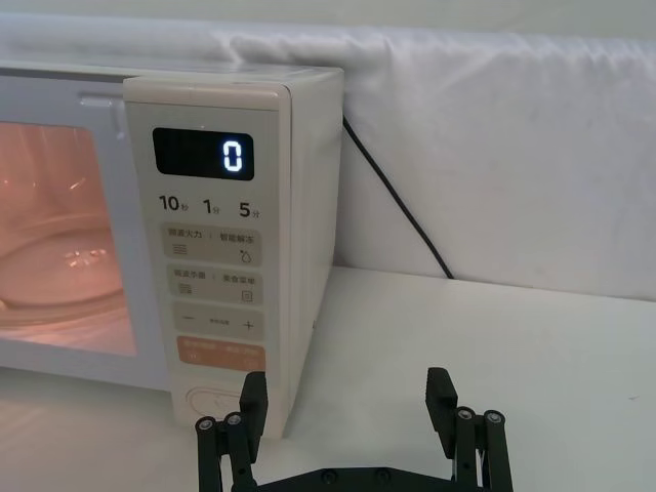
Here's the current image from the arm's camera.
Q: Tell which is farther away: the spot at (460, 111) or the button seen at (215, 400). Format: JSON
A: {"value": "spot at (460, 111)"}
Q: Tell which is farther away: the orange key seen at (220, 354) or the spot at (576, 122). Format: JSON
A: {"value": "spot at (576, 122)"}
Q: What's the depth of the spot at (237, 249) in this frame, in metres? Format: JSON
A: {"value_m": 0.227}
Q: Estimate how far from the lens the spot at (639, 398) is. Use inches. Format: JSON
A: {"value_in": 14.7}
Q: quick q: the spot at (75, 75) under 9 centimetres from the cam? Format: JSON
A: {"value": false}
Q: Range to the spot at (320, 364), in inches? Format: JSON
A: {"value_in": 15.5}
